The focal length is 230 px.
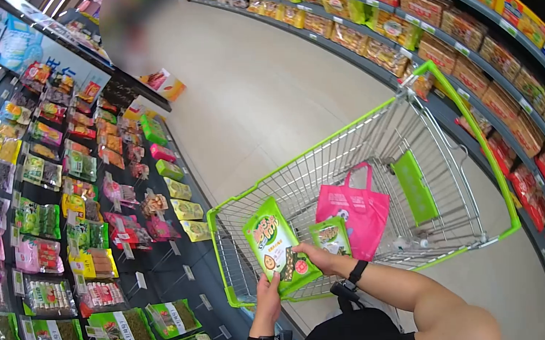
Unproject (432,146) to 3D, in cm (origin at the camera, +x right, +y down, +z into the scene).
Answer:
(50.9, -7.9, 57.8)

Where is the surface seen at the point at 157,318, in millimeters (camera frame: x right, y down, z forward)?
(-458, 589, 660)

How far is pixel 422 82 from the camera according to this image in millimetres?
1128

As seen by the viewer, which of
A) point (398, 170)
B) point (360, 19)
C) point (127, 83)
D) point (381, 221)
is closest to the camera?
point (398, 170)

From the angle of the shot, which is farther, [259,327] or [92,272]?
[92,272]

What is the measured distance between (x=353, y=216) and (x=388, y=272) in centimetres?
58.4

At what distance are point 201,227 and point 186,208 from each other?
0.18m

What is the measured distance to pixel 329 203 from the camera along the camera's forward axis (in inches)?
40.08

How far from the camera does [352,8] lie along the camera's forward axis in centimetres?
105.9

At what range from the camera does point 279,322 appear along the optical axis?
1.16m

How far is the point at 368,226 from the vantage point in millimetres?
923

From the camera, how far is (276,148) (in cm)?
192.1

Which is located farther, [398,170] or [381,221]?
[381,221]

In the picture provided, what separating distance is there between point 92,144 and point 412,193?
77.64 inches

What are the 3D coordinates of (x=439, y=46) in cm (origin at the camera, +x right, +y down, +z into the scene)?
(90.5, -67.8, 82.2)

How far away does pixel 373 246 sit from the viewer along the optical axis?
0.87 meters

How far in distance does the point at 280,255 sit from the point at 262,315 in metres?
0.16

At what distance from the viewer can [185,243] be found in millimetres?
1518

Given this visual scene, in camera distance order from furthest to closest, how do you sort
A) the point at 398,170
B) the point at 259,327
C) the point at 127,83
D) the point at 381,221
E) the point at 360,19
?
1. the point at 127,83
2. the point at 360,19
3. the point at 381,221
4. the point at 398,170
5. the point at 259,327

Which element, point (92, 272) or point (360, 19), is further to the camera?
point (360, 19)

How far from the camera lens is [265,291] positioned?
0.48 metres

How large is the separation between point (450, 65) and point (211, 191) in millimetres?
1887

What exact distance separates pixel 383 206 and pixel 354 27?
121.9 centimetres
